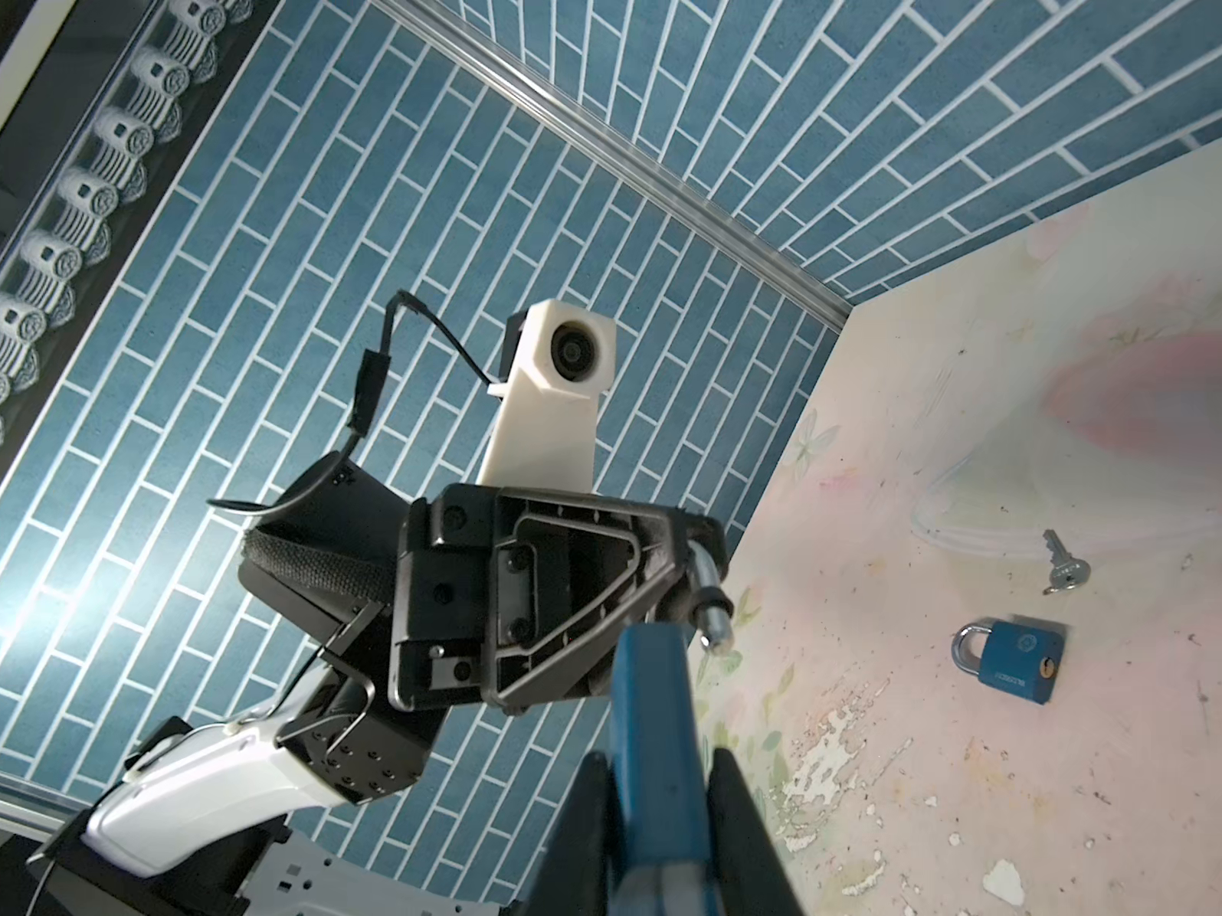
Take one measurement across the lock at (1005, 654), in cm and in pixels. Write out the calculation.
Physical span ≈ 3.6 cm
Edges: (994, 687), (1016, 624)
Span in the image = sqrt((1016 - 994)^2 + (687 - 624)^2) = 67 px
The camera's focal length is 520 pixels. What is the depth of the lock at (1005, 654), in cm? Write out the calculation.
Depth = focal length * physical span / span in the image = 520 * 3.6 / 67 = 27.9 cm
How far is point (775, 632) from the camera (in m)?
0.554
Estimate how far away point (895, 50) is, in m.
0.417
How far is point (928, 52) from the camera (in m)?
0.406
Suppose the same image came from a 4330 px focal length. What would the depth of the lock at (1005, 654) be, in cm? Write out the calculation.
Depth = focal length * physical span / span in the image = 4330 * 3.6 / 67 = 232.7 cm
